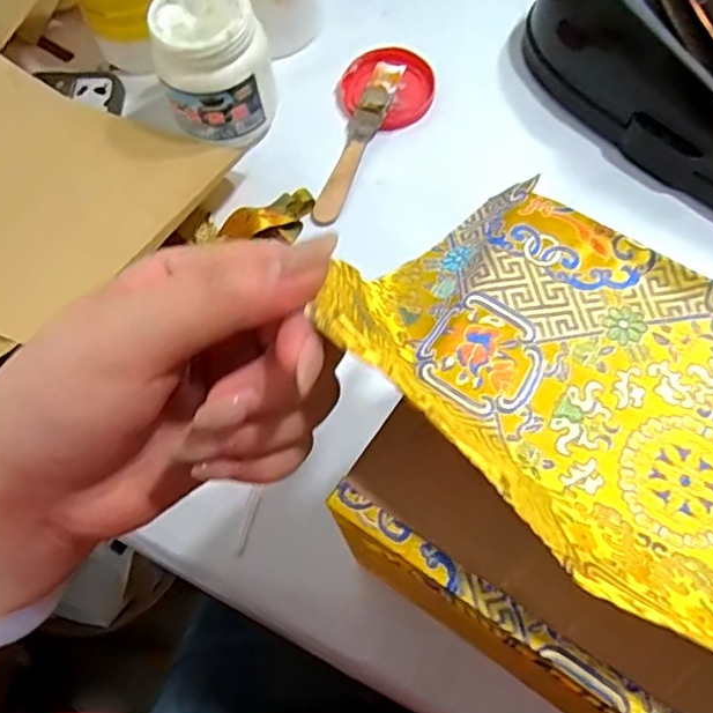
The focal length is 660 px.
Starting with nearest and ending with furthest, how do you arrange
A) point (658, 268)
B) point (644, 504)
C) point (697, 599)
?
point (697, 599), point (644, 504), point (658, 268)

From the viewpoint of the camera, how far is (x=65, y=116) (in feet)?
1.652

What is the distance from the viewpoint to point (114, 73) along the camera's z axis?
0.529 metres

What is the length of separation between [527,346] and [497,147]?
30.0cm

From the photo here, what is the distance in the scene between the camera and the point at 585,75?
48.6 centimetres

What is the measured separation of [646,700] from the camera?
7.41 inches

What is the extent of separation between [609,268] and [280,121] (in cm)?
33.8

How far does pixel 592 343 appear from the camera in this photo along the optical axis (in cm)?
23.2

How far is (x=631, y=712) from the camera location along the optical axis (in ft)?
0.615

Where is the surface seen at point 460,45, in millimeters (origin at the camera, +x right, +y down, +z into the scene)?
(83, -247, 527)

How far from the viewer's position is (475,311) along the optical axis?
0.238 meters

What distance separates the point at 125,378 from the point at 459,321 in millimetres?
116

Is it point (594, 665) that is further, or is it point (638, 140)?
point (638, 140)

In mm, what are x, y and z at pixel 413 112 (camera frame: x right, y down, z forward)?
(43, -185, 503)

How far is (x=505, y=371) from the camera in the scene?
23.0cm

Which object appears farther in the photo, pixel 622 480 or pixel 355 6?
pixel 355 6

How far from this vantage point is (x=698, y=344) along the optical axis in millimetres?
229

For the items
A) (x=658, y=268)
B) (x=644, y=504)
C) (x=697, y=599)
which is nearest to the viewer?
(x=697, y=599)

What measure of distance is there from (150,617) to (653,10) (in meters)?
0.807

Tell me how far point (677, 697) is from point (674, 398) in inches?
3.61

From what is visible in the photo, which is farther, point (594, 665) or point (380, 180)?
point (380, 180)

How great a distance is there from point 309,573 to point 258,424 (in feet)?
0.690

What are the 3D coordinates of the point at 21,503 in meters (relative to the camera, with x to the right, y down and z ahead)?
(-0.104, 0.046, 0.206)
